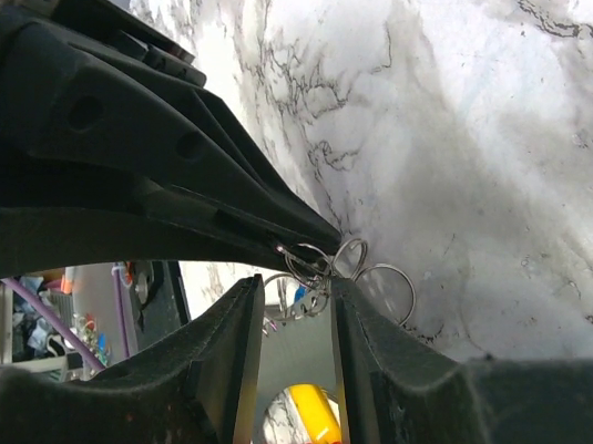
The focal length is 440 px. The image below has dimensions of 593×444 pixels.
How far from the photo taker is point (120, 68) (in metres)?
0.11

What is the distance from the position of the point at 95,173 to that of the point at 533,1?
128 millimetres

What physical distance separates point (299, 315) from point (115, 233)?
11.5 cm

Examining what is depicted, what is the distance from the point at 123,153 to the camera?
0.10 meters

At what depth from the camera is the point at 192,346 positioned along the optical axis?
0.284 ft

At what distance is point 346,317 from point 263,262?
0.05 metres

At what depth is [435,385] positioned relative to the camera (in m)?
0.04

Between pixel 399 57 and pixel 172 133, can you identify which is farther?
pixel 399 57

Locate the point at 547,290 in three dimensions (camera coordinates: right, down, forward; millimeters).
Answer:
(67, 18, 113)

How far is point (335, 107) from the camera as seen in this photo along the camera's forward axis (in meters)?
0.19

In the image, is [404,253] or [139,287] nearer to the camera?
[404,253]

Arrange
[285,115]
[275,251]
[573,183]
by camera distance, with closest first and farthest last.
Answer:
[573,183], [275,251], [285,115]

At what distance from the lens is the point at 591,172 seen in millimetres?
105

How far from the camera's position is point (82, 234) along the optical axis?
0.11m

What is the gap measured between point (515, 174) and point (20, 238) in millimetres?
126

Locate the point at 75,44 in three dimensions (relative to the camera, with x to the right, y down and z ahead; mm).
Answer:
(-44, -35, 88)

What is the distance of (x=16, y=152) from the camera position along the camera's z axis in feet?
0.31

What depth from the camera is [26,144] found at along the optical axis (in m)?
0.08

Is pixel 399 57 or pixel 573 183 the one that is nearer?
pixel 573 183

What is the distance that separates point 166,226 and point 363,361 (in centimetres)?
7.3

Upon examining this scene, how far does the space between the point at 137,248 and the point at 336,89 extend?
0.11 meters

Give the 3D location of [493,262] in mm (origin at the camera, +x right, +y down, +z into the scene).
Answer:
(59, 12, 127)

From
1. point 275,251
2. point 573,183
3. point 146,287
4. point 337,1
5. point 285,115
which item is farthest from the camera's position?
point 146,287
